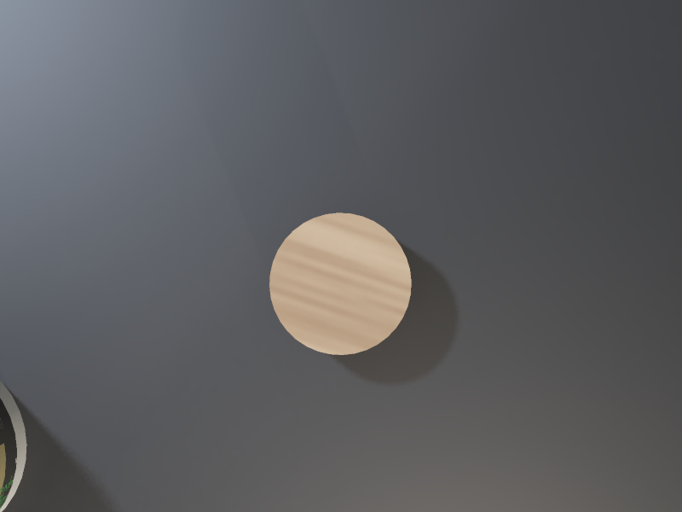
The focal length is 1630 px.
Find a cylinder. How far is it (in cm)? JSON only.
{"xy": [340, 283], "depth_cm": 45.5}
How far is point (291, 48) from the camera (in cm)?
49.5
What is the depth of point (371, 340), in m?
0.456
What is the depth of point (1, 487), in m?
0.463
